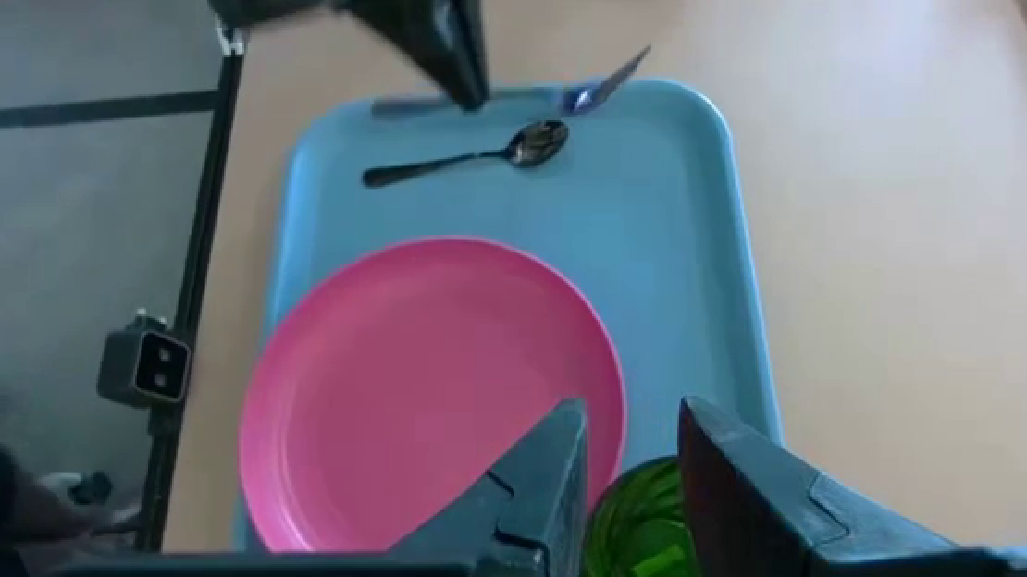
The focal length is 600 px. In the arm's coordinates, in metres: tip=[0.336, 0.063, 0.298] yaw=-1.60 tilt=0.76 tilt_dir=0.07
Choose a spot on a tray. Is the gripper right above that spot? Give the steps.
Tray: at (626, 211)
Where the gripper would land: (645, 536)
Offset right in the picture: about -0.008 m
Offset up in the picture: about 0.241 m
Picture right, in the arm's axes = (cos(yaw), sin(yaw)) = (cos(-1.60), sin(-1.60)) = (-0.029, -1.000)
Picture up, in the arm's axes = (-sin(yaw), cos(yaw)) = (1.000, -0.029)
Move = offset right * picture right + offset up * picture up = -0.008 * (-0.029, -1.000) + 0.241 * (1.000, -0.029) = (0.241, 0.001) m
New position = tip + move = (0.336, 0.063) + (0.241, 0.001) = (0.577, 0.064) m
Length of the move = sqrt(0.241^2 + 0.001^2) = 0.241 m
Lined up (within 0.02 m)? 0.241 >= 0.02, so no
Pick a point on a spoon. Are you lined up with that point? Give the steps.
Spoon: at (537, 143)
Where the gripper would land: (645, 536)
Offset right in the picture: about -0.078 m
Offset up in the picture: about 0.300 m
Picture right, in the arm's axes = (cos(yaw), sin(yaw)) = (cos(-1.60), sin(-1.60)) = (-0.029, -1.000)
Picture up, in the arm's axes = (-sin(yaw), cos(yaw)) = (1.000, -0.029)
Move = offset right * picture right + offset up * picture up = -0.078 * (-0.029, -1.000) + 0.300 * (1.000, -0.029) = (0.302, 0.069) m
New position = tip + move = (0.336, 0.063) + (0.302, 0.069) = (0.638, 0.132) m
Length of the move = sqrt(0.302^2 + 0.069^2) = 0.310 m
Lined up (within 0.02 m)? 0.310 >= 0.02, so no
